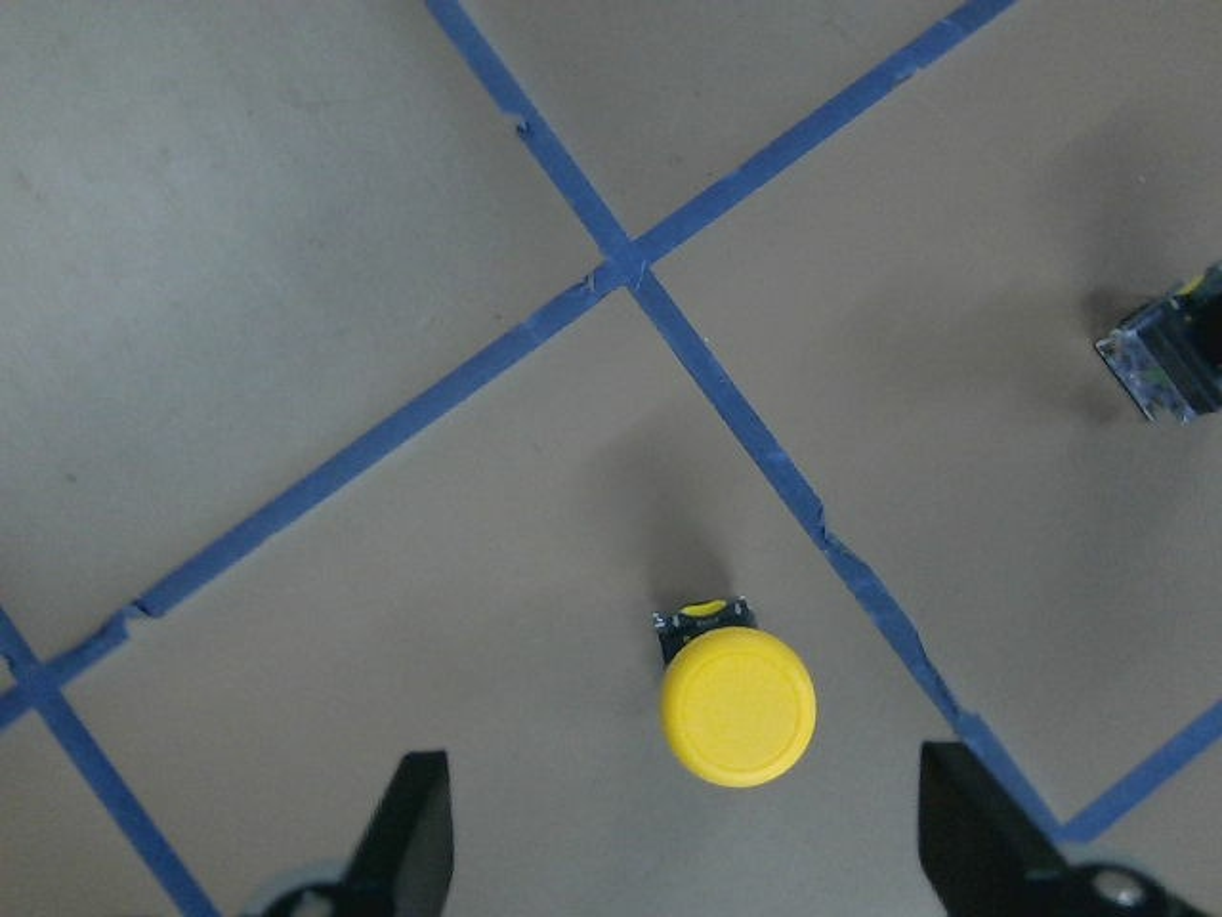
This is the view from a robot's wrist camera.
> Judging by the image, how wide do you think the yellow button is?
45 mm.
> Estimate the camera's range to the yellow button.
257 mm.
